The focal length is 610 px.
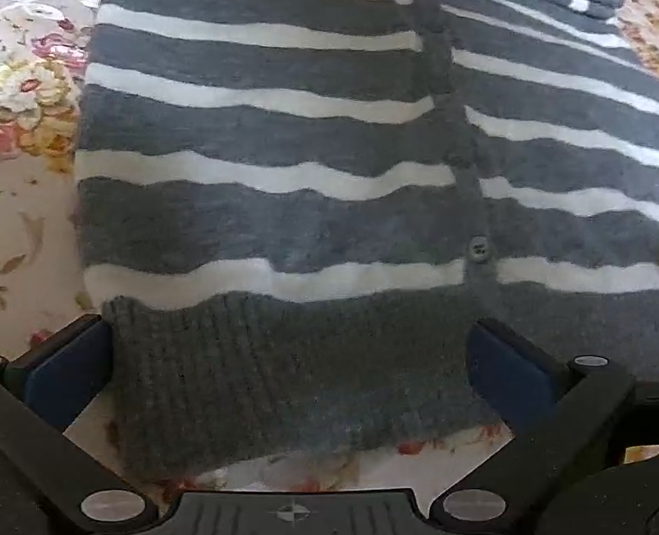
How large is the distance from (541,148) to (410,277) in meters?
0.10

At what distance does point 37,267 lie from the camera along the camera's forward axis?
0.15 meters

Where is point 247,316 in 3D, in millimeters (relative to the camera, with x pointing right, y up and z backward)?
(-21, -13, -155)

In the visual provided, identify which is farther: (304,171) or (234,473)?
(304,171)

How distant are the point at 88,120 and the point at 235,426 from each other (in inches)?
4.21

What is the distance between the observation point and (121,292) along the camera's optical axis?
0.15 metres

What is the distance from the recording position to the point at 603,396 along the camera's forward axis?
88 millimetres

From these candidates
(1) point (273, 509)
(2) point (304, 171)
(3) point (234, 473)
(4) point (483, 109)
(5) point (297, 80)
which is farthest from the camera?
(4) point (483, 109)

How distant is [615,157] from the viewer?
26.4 centimetres

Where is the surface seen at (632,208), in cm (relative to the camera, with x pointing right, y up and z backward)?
(13.2, 2.2, -24.3)

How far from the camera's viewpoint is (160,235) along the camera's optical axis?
162 millimetres

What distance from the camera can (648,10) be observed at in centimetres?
46.1

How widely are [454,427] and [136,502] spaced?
114mm

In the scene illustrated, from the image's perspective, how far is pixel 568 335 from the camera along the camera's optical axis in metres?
0.19

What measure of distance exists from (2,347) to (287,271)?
0.259 feet

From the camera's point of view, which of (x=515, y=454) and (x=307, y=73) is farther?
(x=307, y=73)

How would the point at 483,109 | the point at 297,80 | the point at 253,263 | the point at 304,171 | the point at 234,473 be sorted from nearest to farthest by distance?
1. the point at 234,473
2. the point at 253,263
3. the point at 304,171
4. the point at 297,80
5. the point at 483,109

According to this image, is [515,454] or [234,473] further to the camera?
[234,473]

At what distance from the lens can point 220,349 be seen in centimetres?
14.7

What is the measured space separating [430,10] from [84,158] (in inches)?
7.36

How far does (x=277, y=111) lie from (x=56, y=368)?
0.13m

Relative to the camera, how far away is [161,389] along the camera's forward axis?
5.42 inches

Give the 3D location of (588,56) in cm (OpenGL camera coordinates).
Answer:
(14.8, 11.5, -31.0)
